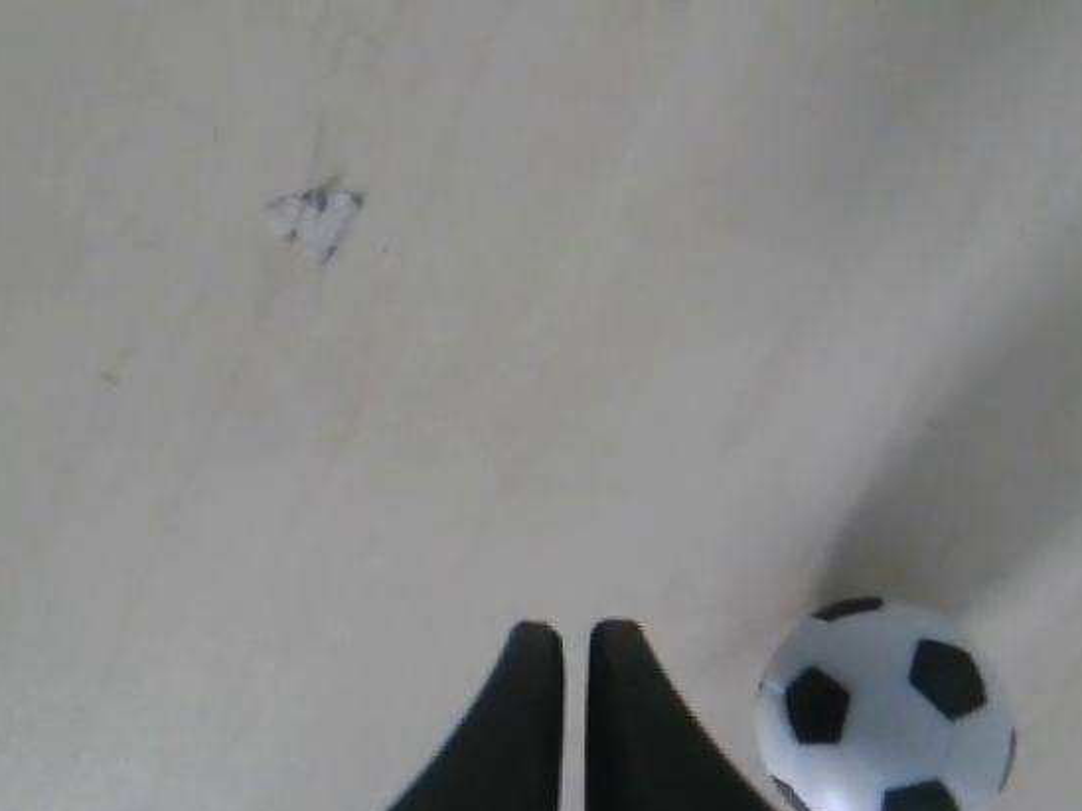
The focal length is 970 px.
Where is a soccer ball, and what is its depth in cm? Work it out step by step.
Location: (887, 735)
Opposite edges: (789, 800), (977, 656)
Size in pixels = √((977 - 789)² + (800 - 656)²) = 237 px
Actual size ≈ 3.2 cm
Distance = focal length × actual size / size in pixels = 970 × 3.2 / 237 = 13.1 cm
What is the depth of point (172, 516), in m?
0.145
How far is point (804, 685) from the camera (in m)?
0.134
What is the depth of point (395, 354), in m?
0.139
